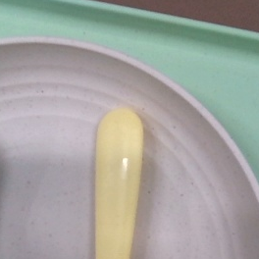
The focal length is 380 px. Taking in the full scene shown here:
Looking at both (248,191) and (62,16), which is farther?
(62,16)

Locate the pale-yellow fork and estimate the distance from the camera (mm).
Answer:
[117,191], 152 mm

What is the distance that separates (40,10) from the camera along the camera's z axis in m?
0.19

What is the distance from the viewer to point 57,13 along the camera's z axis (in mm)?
185

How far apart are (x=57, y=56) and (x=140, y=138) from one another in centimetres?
4.8

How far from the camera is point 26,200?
171mm

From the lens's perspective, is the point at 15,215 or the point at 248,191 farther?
the point at 15,215

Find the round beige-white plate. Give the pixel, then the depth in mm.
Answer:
(217, 230), 162 mm

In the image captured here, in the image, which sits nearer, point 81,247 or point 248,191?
point 248,191

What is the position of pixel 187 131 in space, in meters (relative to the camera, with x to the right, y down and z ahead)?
(0.025, 0.001, 0.160)

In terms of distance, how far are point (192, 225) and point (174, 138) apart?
0.128 feet

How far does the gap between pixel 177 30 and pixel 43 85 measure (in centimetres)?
6.5

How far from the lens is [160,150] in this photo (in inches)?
6.64

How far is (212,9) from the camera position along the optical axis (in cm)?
18.3

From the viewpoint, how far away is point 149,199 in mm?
167

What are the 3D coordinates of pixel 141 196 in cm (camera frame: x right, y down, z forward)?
(0.6, 3.0, 16.7)

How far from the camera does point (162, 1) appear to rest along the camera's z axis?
186mm

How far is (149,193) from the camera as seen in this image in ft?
0.55
